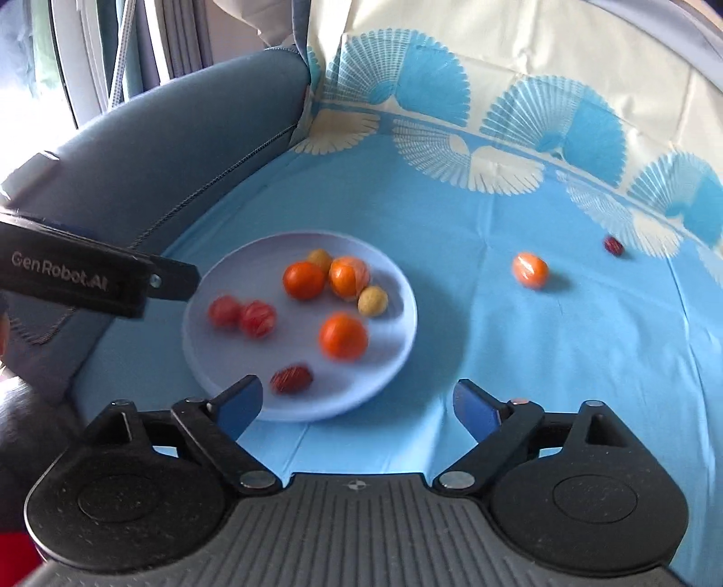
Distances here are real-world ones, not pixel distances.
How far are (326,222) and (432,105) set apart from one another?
1.026ft

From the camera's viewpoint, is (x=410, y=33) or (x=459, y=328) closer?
(x=459, y=328)

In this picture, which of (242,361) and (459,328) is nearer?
(242,361)

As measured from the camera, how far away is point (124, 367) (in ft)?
0.819

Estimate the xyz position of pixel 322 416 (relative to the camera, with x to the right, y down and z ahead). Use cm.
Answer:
(-2.5, 7.8, 22.1)

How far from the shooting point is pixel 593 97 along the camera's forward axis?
382mm

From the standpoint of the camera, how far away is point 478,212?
410 millimetres

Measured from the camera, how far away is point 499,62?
41.5cm

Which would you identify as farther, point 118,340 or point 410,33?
point 410,33

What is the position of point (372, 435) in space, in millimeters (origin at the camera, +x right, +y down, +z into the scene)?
(9, 95, 229)

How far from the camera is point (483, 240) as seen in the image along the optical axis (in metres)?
0.375

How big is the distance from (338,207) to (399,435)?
0.285 m

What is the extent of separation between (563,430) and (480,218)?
0.369 m

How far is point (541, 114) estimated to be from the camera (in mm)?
441

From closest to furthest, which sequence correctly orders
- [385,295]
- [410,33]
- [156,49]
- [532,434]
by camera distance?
1. [532,434]
2. [385,295]
3. [410,33]
4. [156,49]

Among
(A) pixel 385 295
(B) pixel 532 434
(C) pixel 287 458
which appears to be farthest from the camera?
(A) pixel 385 295

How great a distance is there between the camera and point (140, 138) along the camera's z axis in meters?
0.286

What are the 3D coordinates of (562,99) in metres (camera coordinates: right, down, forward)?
(0.336, -0.336, 0.409)

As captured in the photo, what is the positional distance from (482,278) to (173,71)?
81.7 centimetres

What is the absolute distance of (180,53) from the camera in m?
0.641

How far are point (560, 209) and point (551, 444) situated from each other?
459 mm

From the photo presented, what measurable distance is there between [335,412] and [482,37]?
1.899 feet

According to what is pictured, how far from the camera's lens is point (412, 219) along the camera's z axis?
39.8 cm
